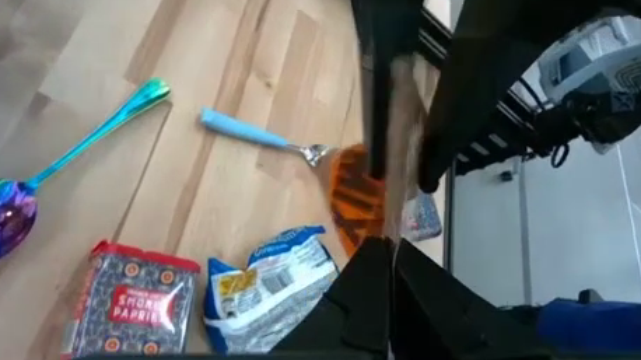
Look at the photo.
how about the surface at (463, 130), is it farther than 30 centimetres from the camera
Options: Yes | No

No

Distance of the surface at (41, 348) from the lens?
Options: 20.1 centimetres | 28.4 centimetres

28.4 centimetres

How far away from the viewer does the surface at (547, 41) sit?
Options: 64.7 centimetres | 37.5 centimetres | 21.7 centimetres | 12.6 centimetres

12.6 centimetres

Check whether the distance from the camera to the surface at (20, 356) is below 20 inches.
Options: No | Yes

Yes

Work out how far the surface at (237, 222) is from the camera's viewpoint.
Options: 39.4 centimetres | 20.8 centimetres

39.4 centimetres

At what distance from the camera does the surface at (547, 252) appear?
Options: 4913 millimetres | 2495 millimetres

2495 millimetres

